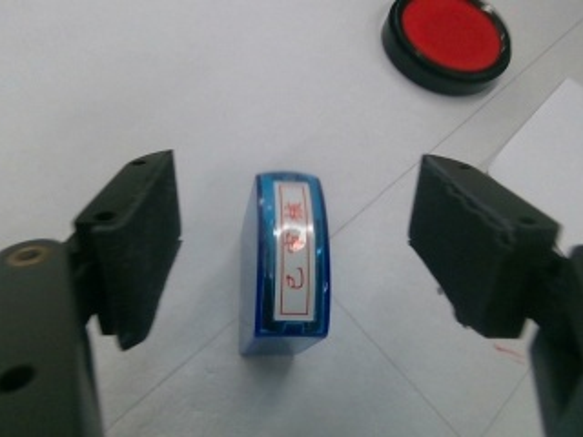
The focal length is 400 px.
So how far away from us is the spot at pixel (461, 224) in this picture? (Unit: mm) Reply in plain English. The spot at pixel (461, 224) is at a depth of 89 millimeters.
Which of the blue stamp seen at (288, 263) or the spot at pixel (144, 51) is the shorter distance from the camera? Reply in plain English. The nearer to the camera, of the blue stamp seen at (288, 263) and the spot at pixel (144, 51), is the blue stamp seen at (288, 263).
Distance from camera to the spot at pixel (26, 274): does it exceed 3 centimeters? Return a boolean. true
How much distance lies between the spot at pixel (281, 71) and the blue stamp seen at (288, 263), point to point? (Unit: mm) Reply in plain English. As the crow flies, the spot at pixel (281, 71) to the blue stamp seen at (288, 263) is 129 millimeters.
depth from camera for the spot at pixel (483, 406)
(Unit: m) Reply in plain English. The spot at pixel (483, 406) lies at roughly 0.15 meters from the camera.
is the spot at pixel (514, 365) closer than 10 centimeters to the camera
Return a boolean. false
